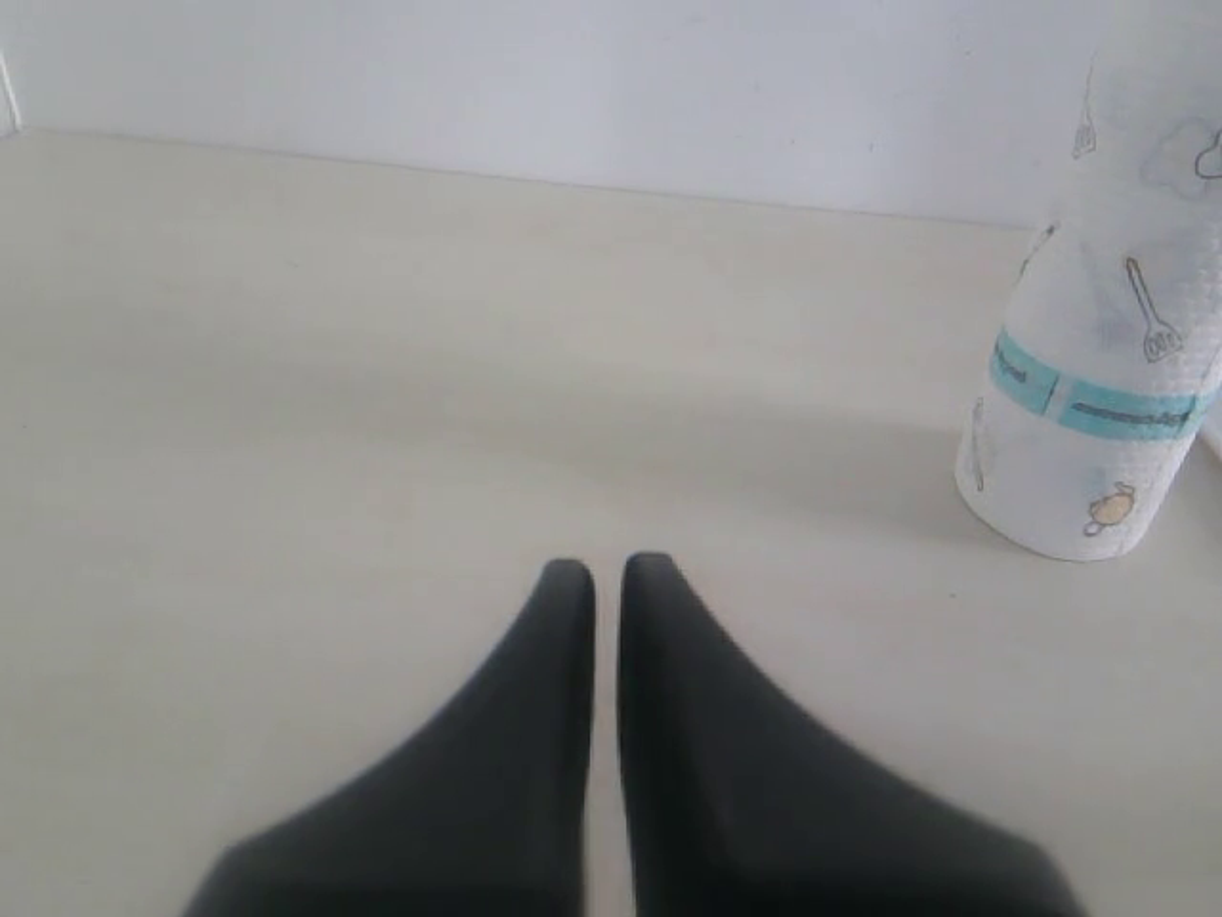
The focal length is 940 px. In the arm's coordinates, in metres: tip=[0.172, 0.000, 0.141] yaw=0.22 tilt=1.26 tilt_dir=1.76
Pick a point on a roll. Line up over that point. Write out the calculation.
Roll: at (1098, 423)
Where the gripper would land: below the picture
Gap right in the picture ~ 0.192 m
Gap up in the picture ~ 0.200 m
Picture right, in the arm's axes = (cos(yaw), sin(yaw)) = (cos(0.22), sin(0.22)) = (0.976, 0.218)
Picture up, in the arm's axes = (-sin(yaw), cos(yaw)) = (-0.218, 0.976)
Move = gap right * picture right + gap up * picture up = 0.192 * (0.976, 0.218) + 0.200 * (-0.218, 0.976) = (0.144, 0.237) m
New position = tip + move = (0.172, 0.000) + (0.144, 0.237) = (0.316, 0.237) m
Length of the move = sqrt(0.144**2 + 0.237**2) = 0.277 m
Lined up to begin with (within 0.02 m)? 0.277 >= 0.02, so no
